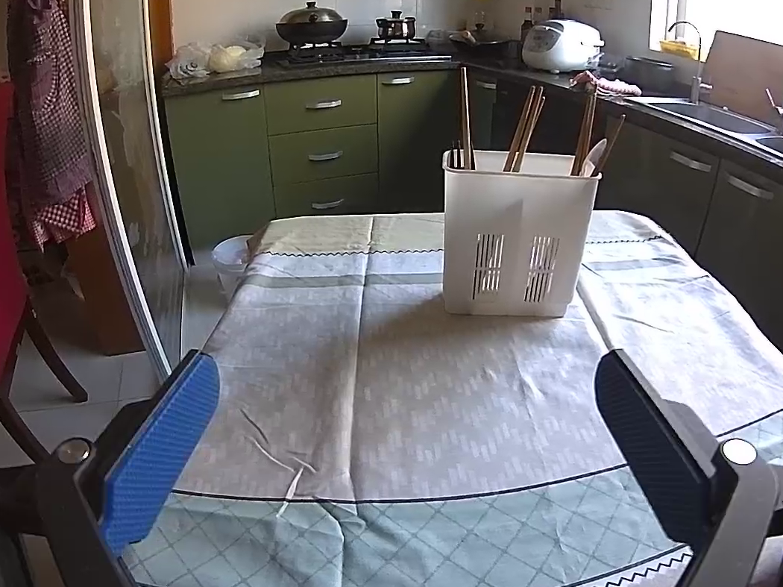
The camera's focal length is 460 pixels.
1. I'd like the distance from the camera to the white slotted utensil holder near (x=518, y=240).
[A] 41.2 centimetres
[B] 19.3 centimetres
[A] 41.2 centimetres
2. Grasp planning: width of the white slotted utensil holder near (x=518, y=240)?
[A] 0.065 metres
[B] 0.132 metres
[B] 0.132 metres
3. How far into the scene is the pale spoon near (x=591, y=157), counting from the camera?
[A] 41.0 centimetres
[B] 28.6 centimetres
[A] 41.0 centimetres
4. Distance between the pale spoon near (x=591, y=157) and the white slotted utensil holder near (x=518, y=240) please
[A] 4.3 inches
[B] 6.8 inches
[A] 4.3 inches
